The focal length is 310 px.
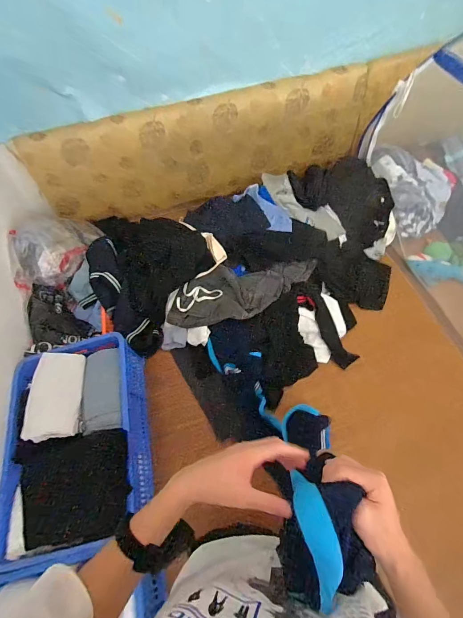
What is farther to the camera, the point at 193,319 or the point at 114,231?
the point at 114,231

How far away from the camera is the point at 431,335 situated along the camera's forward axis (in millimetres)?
1206

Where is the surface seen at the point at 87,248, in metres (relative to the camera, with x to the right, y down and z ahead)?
(-0.638, -0.266, 1.374)

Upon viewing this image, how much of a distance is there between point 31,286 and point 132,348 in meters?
0.51

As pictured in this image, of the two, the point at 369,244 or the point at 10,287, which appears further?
the point at 369,244

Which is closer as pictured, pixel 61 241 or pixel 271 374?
pixel 271 374

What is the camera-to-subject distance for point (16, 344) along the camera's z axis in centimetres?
114.5

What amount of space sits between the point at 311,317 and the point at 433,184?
0.90 meters

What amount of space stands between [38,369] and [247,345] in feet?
2.37

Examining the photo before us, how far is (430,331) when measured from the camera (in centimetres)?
121.2

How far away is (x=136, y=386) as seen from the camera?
1.06 m

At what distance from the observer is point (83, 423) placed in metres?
0.95

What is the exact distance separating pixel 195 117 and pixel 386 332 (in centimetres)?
118.5

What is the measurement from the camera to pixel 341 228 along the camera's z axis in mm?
1395

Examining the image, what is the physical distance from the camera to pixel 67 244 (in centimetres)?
131.7

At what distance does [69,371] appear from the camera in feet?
3.50

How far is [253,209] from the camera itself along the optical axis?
1380 millimetres

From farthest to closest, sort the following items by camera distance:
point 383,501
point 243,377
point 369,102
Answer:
point 369,102 → point 243,377 → point 383,501

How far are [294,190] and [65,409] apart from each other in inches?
50.50

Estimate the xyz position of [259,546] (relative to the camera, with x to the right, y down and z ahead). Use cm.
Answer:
(4.1, 35.0, 45.9)

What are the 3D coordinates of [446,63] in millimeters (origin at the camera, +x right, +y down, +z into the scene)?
(748, -853, 1082)

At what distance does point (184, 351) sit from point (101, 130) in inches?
37.58

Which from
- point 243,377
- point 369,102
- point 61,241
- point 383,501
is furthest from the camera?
point 369,102
